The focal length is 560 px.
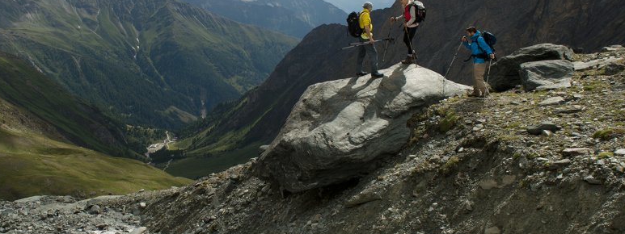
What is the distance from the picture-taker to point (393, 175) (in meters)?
22.7

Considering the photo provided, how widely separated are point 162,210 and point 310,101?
14.4 meters

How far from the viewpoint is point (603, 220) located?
1517 centimetres

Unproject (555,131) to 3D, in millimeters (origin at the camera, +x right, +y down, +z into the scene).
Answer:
(7973, 474, 19786)

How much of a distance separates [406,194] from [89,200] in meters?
32.2

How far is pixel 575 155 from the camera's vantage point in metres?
17.7

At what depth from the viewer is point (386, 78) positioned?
88.2 feet

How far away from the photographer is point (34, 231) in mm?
33230

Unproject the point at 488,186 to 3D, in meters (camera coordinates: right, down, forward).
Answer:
(5.66, 2.27, 19.22)

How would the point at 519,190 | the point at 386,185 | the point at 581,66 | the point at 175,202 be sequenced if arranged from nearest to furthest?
the point at 519,190, the point at 386,185, the point at 581,66, the point at 175,202

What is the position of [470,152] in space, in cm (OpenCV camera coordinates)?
(554, 124, 2090)

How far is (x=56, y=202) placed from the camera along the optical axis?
47.0m

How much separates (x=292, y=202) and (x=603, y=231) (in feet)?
45.7

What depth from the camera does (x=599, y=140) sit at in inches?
720

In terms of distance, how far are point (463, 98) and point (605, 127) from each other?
704 cm

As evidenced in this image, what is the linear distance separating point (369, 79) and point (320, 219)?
7536mm

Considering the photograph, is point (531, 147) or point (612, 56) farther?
point (612, 56)

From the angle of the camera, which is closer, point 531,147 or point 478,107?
point 531,147

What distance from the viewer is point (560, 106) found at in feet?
72.8

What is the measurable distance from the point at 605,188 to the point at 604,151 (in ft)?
5.92

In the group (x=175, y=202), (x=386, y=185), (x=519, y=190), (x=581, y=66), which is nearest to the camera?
(x=519, y=190)

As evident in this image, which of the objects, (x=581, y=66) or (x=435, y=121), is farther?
(x=581, y=66)

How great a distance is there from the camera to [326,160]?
917 inches
